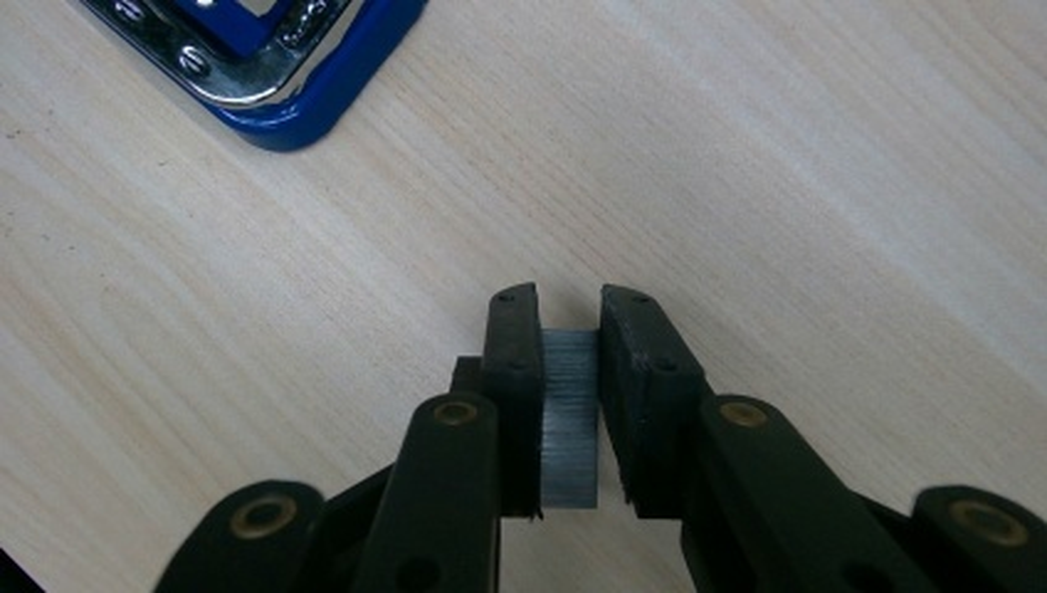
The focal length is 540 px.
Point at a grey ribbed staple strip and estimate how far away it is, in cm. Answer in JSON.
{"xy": [569, 416], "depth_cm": 9.8}
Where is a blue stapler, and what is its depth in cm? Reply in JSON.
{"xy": [275, 60], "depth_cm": 10.6}
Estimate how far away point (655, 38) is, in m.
0.115
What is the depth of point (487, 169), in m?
0.119
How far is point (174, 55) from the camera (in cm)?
10.6
